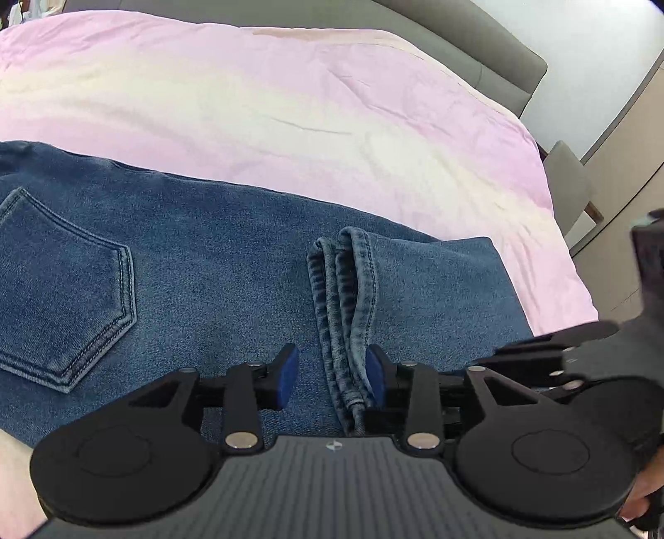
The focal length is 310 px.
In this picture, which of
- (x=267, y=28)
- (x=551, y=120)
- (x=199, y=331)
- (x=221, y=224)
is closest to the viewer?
(x=199, y=331)

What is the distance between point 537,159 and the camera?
2.773 feet

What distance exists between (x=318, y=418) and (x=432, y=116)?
735mm

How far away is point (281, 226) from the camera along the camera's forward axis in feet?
0.90

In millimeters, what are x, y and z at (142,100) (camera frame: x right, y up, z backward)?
(-252, 237, -297)

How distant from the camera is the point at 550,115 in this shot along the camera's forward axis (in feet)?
3.87

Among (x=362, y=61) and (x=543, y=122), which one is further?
(x=543, y=122)

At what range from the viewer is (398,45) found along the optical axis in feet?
2.36

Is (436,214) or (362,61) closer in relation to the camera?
(436,214)

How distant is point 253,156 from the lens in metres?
0.32

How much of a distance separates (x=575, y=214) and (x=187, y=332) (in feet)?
5.31

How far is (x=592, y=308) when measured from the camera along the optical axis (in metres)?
0.57

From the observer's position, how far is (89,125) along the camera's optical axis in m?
0.24

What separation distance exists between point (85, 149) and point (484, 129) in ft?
3.10

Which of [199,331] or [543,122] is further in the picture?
[543,122]

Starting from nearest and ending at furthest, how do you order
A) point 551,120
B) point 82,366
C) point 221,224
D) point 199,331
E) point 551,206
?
point 82,366 → point 199,331 → point 221,224 → point 551,206 → point 551,120

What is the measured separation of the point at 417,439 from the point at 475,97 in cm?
107.4

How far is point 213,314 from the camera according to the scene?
20.0 centimetres

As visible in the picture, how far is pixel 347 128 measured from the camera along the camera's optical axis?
1.525 ft

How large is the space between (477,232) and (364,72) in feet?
1.61

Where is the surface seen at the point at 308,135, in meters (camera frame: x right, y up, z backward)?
(-0.034, 0.203, -0.400)

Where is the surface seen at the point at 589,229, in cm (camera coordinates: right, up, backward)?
(157.9, 30.2, -137.0)

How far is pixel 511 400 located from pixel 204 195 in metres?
0.27
